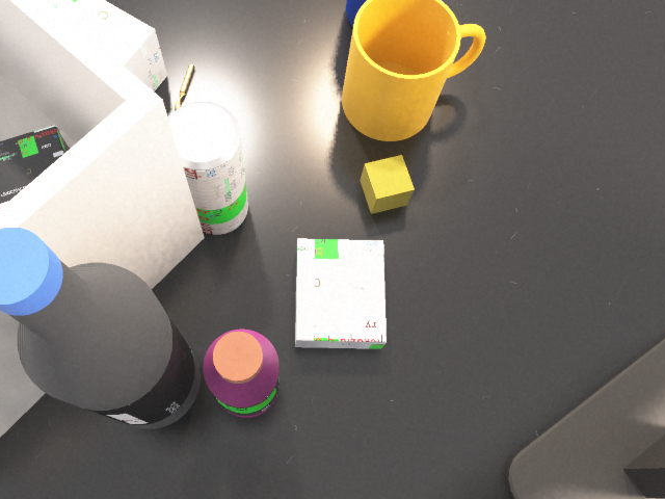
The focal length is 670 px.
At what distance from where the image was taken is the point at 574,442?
1.720 ft

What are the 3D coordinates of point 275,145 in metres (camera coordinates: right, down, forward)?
(-0.051, -0.094, 0.599)

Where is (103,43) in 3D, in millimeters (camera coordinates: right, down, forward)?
(-189, -170, 540)

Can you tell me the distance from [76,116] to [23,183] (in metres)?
0.066

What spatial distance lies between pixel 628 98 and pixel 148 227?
466 mm

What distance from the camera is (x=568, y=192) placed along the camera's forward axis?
0.606 metres

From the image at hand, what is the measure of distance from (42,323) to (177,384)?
17.2 cm

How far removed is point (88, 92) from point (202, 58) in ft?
0.776

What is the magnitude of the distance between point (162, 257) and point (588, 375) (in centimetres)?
35.7

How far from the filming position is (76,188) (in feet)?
1.142

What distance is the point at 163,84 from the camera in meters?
0.610

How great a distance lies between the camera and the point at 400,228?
58.2 cm

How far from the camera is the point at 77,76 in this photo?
1.290ft

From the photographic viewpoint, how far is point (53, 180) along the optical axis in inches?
13.29

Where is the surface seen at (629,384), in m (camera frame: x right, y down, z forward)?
(0.237, 0.108, 0.543)

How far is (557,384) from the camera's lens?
54.8cm

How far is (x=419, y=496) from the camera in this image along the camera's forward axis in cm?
51.1
